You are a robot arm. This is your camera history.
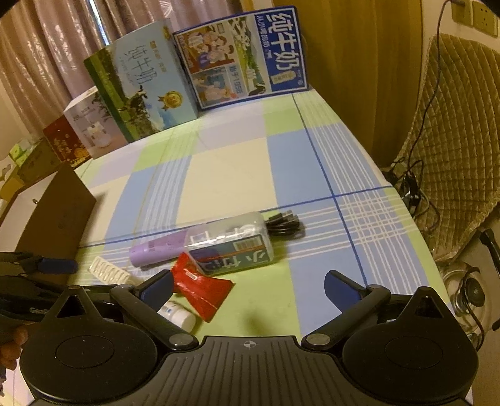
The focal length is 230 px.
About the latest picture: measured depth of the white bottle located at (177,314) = 208mm
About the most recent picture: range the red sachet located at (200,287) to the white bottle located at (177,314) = 37mm
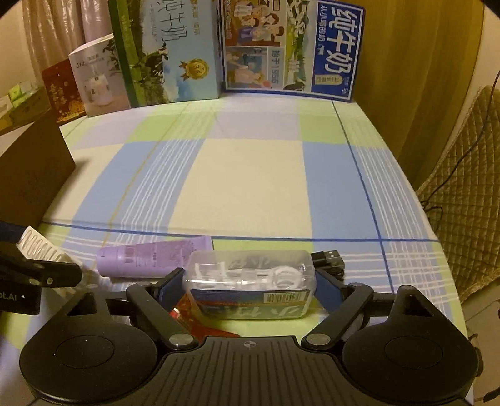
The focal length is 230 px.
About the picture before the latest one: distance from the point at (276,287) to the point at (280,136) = 269mm
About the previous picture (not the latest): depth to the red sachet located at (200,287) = 225mm
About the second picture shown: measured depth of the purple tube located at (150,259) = 184mm
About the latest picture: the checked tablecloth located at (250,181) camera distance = 270mm
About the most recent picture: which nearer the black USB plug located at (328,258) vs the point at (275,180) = the black USB plug located at (328,258)
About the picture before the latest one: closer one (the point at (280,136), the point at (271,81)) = the point at (280,136)
